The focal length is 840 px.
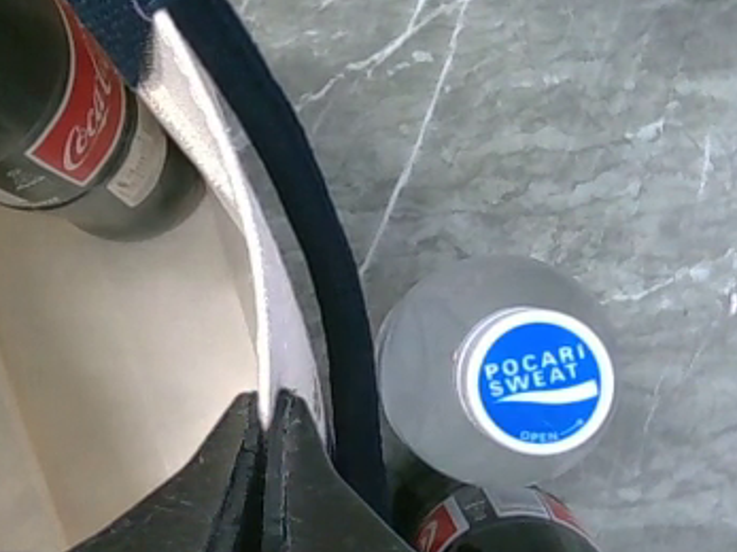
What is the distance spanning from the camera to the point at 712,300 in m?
0.379

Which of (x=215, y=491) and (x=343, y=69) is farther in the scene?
(x=343, y=69)

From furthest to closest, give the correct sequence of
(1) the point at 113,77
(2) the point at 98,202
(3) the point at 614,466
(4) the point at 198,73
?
1. (3) the point at 614,466
2. (2) the point at 98,202
3. (1) the point at 113,77
4. (4) the point at 198,73

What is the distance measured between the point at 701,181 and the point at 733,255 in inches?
1.40

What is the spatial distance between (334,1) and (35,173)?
205 mm

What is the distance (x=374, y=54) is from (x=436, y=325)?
219 mm

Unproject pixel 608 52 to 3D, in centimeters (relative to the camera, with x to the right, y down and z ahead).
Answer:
(10.7, -10.0, 38.7)

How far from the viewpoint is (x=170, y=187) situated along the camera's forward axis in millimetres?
313

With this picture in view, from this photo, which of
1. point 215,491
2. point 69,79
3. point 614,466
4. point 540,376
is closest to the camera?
point 215,491

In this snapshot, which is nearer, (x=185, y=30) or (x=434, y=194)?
(x=185, y=30)

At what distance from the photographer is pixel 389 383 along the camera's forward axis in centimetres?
23.1

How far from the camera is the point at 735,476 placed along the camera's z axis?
0.374m

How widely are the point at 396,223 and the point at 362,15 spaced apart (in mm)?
97

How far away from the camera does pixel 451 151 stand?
384 mm

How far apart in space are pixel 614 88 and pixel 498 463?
0.811 feet

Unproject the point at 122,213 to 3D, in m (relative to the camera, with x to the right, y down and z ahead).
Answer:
(-0.089, -0.023, 0.295)

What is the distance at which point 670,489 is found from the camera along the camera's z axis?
0.374 meters

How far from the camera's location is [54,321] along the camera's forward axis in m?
0.375

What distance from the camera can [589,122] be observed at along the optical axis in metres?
0.385

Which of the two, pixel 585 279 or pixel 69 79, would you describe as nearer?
pixel 69 79

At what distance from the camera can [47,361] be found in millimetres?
374

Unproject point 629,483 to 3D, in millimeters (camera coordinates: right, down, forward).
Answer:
(115, 92, 374)

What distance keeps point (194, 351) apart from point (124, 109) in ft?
0.508
